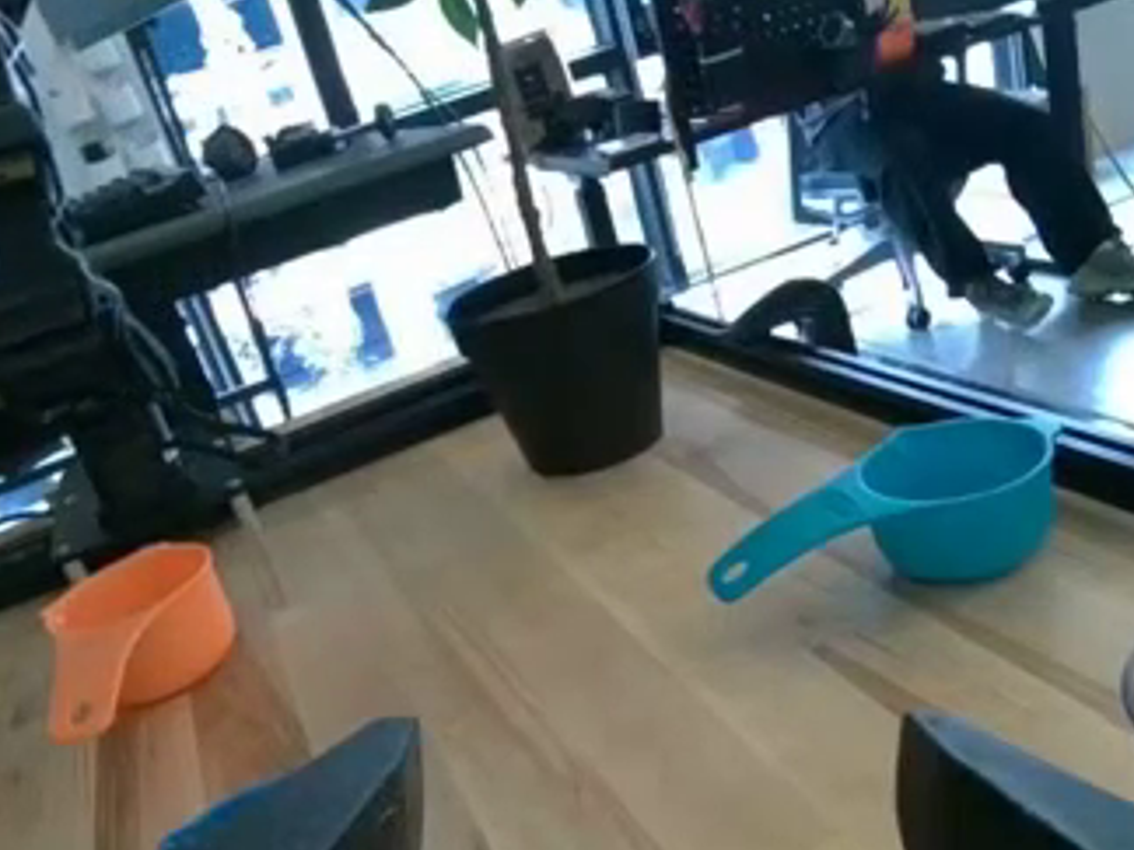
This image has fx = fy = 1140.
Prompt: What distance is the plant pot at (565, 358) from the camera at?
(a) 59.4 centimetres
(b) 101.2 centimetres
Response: a

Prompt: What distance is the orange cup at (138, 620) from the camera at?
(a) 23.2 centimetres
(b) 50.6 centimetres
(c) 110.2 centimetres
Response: b

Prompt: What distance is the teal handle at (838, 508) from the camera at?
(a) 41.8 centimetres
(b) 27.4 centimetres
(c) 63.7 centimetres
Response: a

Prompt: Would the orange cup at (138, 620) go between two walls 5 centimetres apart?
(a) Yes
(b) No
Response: b

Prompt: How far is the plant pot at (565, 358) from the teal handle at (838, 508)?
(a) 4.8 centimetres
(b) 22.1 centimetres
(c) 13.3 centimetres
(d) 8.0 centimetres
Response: b

